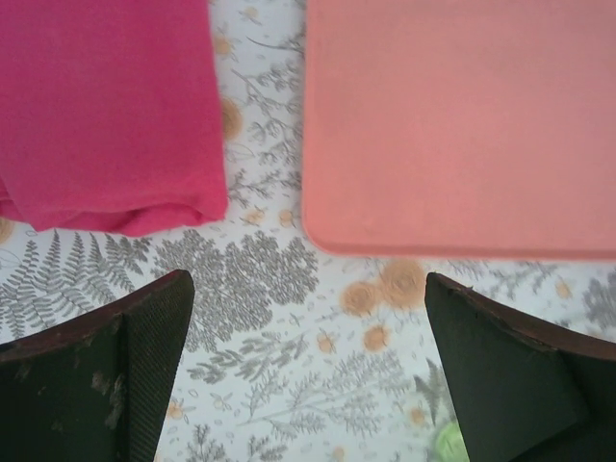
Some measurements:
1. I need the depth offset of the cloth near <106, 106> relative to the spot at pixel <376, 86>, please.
-5.8cm
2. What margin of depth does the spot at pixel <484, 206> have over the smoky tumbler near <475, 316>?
Can't see any smoky tumbler
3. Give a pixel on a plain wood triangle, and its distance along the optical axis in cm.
No plain wood triangle in view
